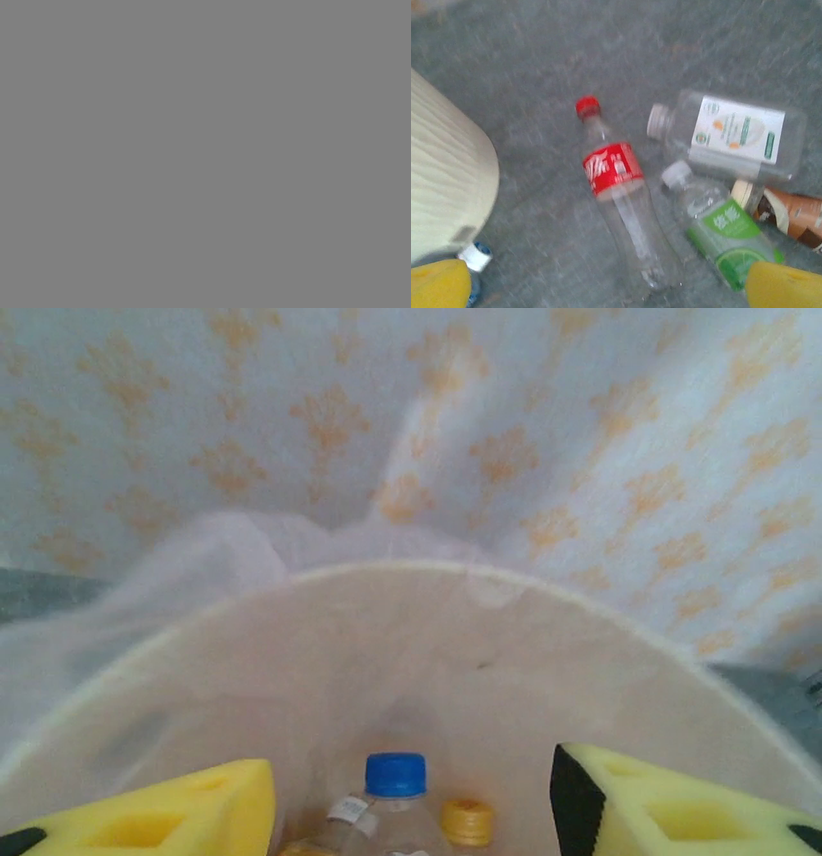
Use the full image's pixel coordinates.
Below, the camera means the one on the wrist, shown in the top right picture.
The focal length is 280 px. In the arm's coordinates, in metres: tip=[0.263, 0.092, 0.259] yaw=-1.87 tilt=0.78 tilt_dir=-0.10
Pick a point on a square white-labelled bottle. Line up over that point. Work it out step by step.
Square white-labelled bottle: at (736, 136)
Going straight down, the gripper lands at: (646, 262)
Gap right in the picture: about 0.103 m
Gap up in the picture: about 0.128 m
Picture right, in the arm's axes = (cos(yaw), sin(yaw)) = (cos(-1.87), sin(-1.87)) = (-0.295, -0.956)
Picture up, in the arm's axes = (-sin(yaw), cos(yaw)) = (0.956, -0.295)
Move = gap right * picture right + gap up * picture up = 0.103 * (-0.295, -0.956) + 0.128 * (0.956, -0.295) = (0.092, -0.136) m
Target = tip + move = (0.263, 0.092) + (0.092, -0.136) = (0.355, -0.044) m
Distance to move = sqrt(0.092^2 + (-0.136)^2) = 0.164 m
Already lined up (within 0.02 m)? 0.164 >= 0.02, so no
